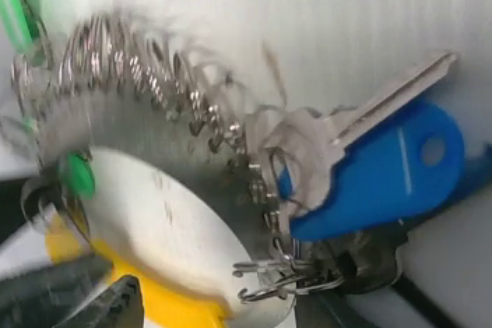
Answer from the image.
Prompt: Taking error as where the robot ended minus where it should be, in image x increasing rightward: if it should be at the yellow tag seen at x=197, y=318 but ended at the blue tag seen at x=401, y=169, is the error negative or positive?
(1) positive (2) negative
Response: (1) positive

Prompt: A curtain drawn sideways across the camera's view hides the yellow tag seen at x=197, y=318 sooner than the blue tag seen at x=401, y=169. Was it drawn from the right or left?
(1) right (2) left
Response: (2) left

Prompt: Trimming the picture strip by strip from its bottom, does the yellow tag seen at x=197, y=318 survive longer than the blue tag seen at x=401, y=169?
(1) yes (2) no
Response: (2) no

